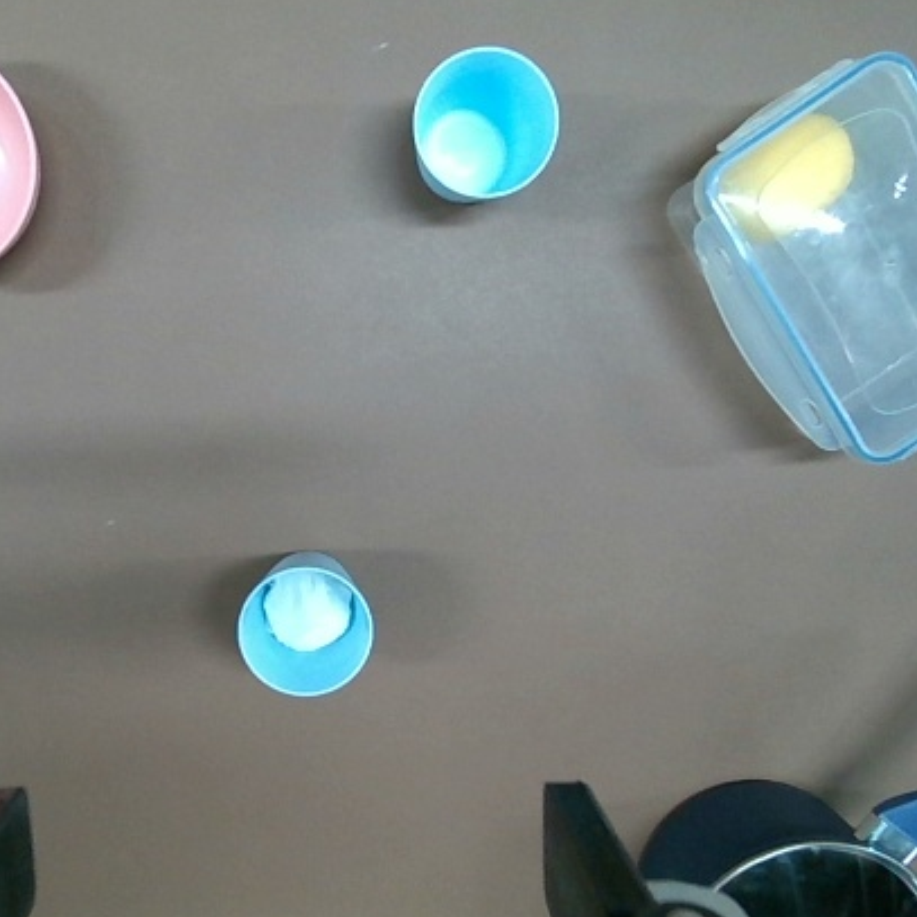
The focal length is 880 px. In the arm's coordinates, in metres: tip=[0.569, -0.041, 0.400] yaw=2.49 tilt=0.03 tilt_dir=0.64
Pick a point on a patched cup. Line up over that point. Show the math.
Patched cup: pixel (305, 625)
Going straight down, the gripper lands at: (330, 482)
Error right in the picture ≈ -0.017 m
Error up in the picture ≈ -0.088 m
Picture right, in the arm's axes = (cos(yaw), sin(yaw)) = (cos(2.49), sin(2.49)) = (-0.795, 0.606)
Picture up, in the arm's axes = (-sin(yaw), cos(yaw)) = (-0.606, -0.795)
Move = error right × picture right + error up × picture up = -0.017 × (-0.795, 0.606) + (-0.088) × (-0.606, -0.795) = (0.067, 0.060) m
Goal = tip + move = (0.569, -0.041) + (0.067, 0.060) = (0.636, 0.019) m
Length of the move = √(0.067² + 0.060²) = 0.090 m
Lined up before the move (within 0.02 m)? 0.090 ≥ 0.02, so no
